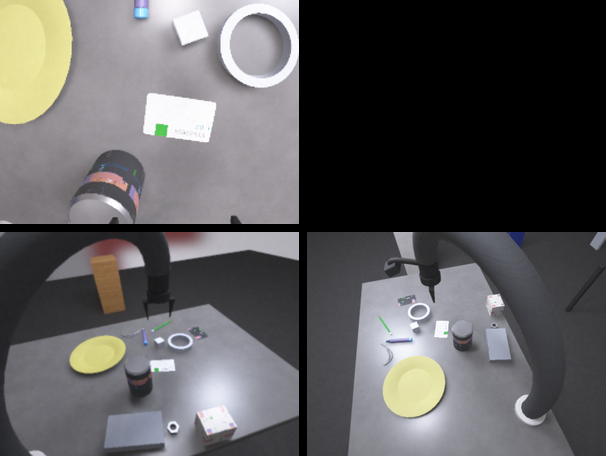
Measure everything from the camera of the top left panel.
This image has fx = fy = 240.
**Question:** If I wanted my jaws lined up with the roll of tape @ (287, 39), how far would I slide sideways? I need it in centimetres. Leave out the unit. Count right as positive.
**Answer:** 13.6

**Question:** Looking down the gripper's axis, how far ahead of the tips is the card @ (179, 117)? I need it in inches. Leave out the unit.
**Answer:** 7.5

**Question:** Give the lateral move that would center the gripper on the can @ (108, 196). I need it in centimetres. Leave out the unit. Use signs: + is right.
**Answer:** -6.3

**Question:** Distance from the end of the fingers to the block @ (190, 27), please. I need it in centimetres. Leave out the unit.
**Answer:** 19.3

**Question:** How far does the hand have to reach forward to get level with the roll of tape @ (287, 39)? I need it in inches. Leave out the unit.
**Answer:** 6.9

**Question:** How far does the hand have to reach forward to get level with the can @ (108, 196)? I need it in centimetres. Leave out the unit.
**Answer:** 8.8

